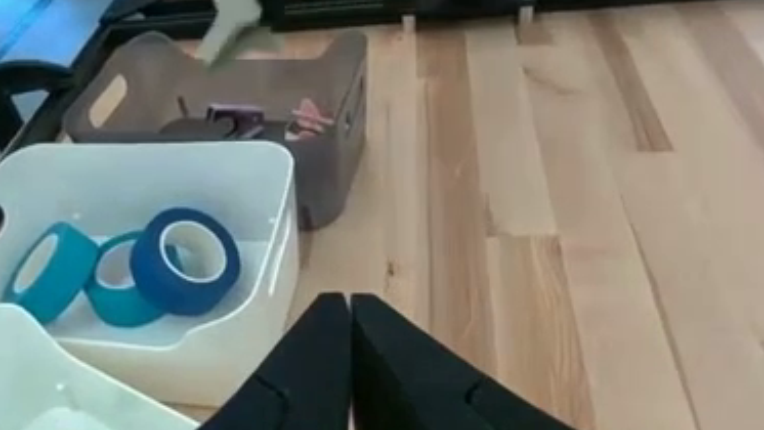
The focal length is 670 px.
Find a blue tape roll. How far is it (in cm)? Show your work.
Pixel: (183, 287)
Edges: (146, 299), (220, 226)
Size in pixels = √((220 − 146)² + (299 − 226)²) = 104 px
Actual size ≈ 6.2 cm
Distance = focal length × actual size / size in pixels = 670 × 6.2 / 104 = 39.9 cm
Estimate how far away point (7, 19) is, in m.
2.97
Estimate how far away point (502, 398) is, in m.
0.07
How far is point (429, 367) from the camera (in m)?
0.08
